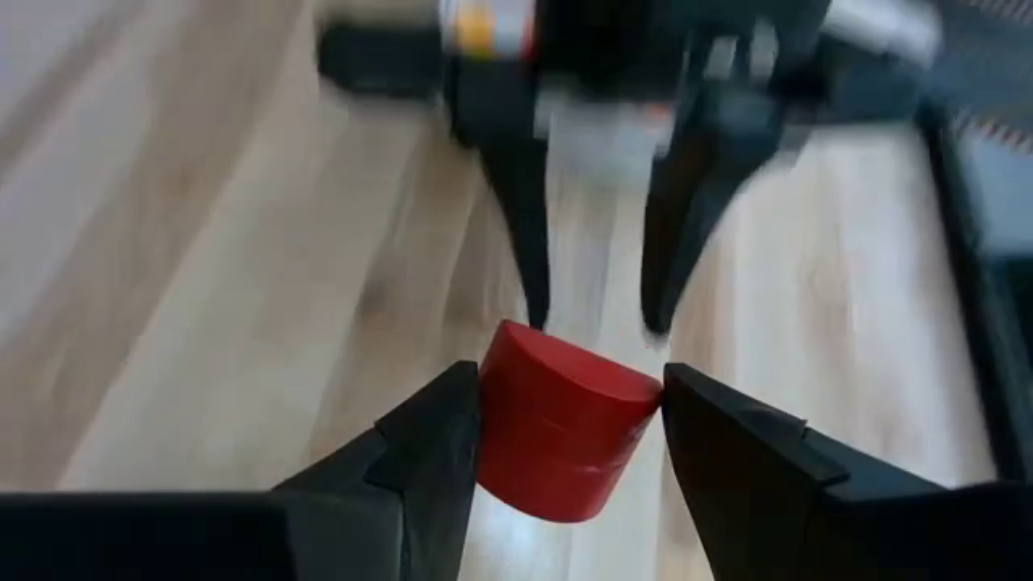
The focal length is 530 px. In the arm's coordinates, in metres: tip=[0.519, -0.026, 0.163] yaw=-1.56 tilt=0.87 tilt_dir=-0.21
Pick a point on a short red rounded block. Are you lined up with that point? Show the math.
Short red rounded block: pixel (562, 423)
Where the gripper would land if lowered straight down: (576, 382)
Error right in the picture ~ -0.005 m
Error up in the picture ~ -0.010 m
Picture right, in the arm's axes = (cos(yaw), sin(yaw)) = (cos(-1.56), sin(-1.56)) = (0.011, -1.000)
Picture up, in the arm's axes = (-sin(yaw), cos(yaw)) = (1.000, 0.011)
Move = error right * picture right + error up * picture up = -0.005 * (0.011, -1.000) + (-0.010) * (1.000, 0.011) = (-0.010, 0.005) m
Target = tip + move = (0.519, -0.026) + (-0.010, 0.005) = (0.509, -0.021) m
Distance to move = sqrt((-0.010)**2 + 0.005**2) = 0.011 m
Lined up (within 0.02 m)? 0.011 < 0.02, so yes
